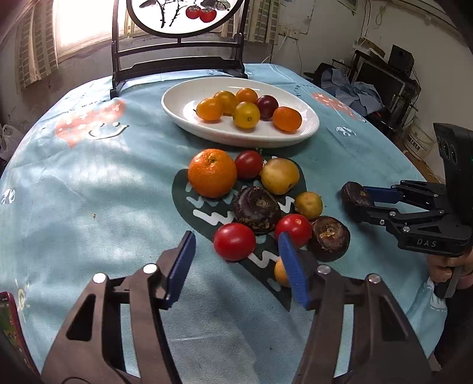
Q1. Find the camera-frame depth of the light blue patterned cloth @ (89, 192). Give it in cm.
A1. ~14.8 cm

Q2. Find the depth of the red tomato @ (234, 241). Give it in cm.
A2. ~12.4 cm

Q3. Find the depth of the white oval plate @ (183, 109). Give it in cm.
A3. ~26.9 cm

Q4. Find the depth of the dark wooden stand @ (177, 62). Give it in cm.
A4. ~38.5 cm

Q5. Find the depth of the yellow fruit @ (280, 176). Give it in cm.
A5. ~16.8 cm

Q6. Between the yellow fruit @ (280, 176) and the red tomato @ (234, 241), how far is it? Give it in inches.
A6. ~3.1 in

